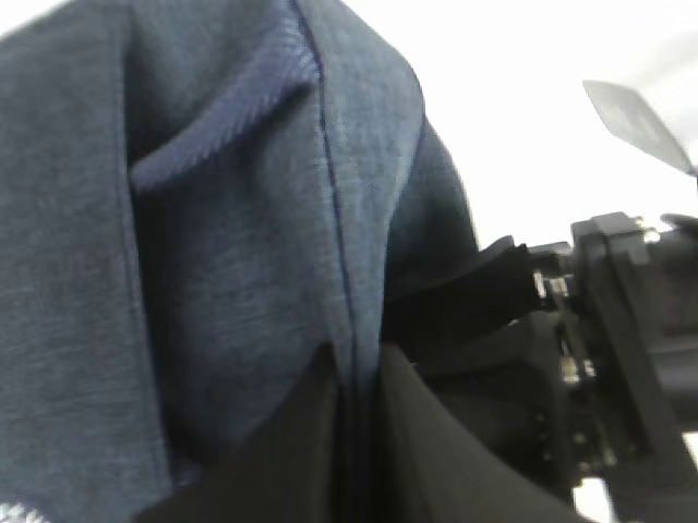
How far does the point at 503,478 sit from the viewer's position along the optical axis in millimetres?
69

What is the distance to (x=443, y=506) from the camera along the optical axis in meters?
0.06

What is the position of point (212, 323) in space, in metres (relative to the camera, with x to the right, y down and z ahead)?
(-0.033, 0.019, 0.128)

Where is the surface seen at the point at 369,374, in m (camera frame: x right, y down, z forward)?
(0.004, 0.024, 0.100)

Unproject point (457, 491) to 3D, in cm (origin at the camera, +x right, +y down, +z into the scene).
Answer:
(1.3, 3.0, 6.4)

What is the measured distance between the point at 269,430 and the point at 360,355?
1.01 inches

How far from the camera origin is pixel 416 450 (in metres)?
0.07

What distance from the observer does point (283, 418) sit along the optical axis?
3.34 inches

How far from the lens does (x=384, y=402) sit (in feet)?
0.30

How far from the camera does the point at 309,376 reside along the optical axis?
101mm

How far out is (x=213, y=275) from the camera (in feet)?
0.42

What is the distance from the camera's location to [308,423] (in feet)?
0.27

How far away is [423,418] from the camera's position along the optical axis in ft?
0.28
